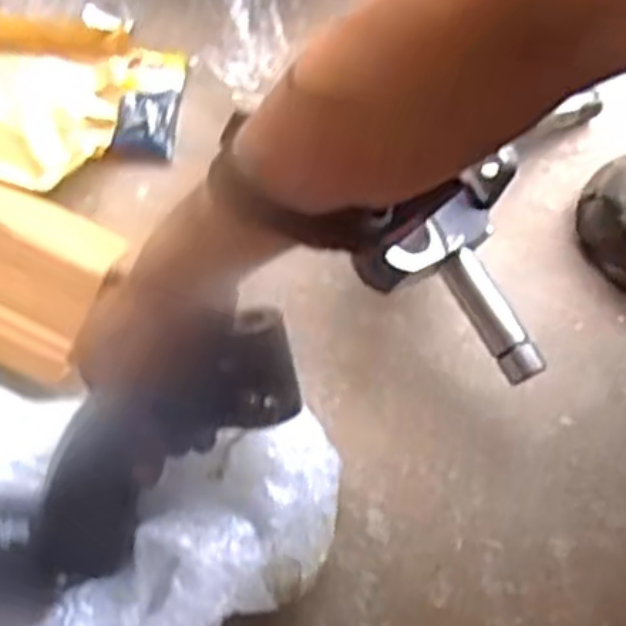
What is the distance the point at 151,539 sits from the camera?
52.0 centimetres

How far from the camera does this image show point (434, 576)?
23.97 inches

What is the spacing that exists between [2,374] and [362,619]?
0.283 metres

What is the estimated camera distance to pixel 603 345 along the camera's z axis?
0.664 m

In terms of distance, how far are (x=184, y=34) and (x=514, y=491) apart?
1.311 feet

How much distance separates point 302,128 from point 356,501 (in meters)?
0.315

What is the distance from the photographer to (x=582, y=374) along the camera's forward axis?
65.9 centimetres

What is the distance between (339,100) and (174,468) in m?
0.278

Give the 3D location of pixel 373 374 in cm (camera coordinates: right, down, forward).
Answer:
(4.0, 4.3, 64.9)

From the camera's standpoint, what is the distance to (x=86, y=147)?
646mm

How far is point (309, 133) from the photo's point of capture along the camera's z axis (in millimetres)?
378

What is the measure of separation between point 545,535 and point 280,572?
0.200 m

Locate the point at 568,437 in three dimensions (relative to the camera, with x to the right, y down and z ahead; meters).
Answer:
(0.170, 0.085, 0.647)

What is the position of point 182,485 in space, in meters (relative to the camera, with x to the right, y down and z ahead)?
(-0.080, 0.106, 0.560)

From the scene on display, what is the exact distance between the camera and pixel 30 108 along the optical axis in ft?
2.193

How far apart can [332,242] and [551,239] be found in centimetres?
28.4

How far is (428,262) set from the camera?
0.580 m

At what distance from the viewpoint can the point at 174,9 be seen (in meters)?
0.699
